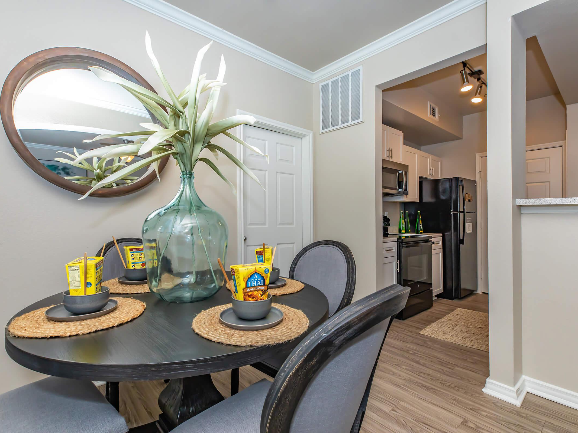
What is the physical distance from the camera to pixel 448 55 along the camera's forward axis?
2361mm

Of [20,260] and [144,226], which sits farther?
[20,260]

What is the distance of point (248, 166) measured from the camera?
279 centimetres

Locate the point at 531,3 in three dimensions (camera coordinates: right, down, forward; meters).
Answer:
(1.38, -1.21, 1.78)

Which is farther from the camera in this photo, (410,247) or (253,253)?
(410,247)

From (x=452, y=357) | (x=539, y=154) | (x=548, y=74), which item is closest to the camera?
(x=452, y=357)

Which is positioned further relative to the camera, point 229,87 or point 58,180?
point 229,87

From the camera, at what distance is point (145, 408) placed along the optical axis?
170 centimetres

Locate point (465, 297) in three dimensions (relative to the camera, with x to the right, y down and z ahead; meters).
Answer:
(2.42, 1.11, 4.26)

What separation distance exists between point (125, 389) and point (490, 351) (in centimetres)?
230

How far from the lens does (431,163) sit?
4.71 m

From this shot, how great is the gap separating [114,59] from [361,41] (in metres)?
2.02

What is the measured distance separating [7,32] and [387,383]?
305 cm

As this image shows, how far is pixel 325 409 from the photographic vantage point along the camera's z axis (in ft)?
1.97

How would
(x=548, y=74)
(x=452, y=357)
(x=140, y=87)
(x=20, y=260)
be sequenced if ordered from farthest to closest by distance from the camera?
1. (x=548, y=74)
2. (x=452, y=357)
3. (x=20, y=260)
4. (x=140, y=87)

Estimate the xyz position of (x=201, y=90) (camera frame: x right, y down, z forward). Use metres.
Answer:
(-0.36, -0.51, 1.23)

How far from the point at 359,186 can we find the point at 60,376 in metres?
2.63

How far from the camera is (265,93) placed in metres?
2.88

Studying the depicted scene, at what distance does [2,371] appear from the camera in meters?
1.63

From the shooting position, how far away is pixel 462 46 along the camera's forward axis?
2.28 meters

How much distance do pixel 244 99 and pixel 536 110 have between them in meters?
4.20

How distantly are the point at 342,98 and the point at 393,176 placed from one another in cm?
108

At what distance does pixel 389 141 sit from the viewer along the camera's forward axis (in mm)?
3550
